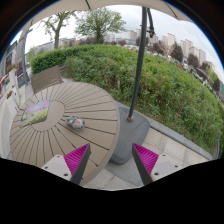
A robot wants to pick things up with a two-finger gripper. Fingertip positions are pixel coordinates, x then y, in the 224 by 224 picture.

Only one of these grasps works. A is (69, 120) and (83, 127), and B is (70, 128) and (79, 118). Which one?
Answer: B

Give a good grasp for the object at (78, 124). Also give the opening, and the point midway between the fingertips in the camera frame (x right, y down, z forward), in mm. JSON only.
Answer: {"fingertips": [[67, 127], [84, 120]], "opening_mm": 89, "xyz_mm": [-164, 57, 374]}

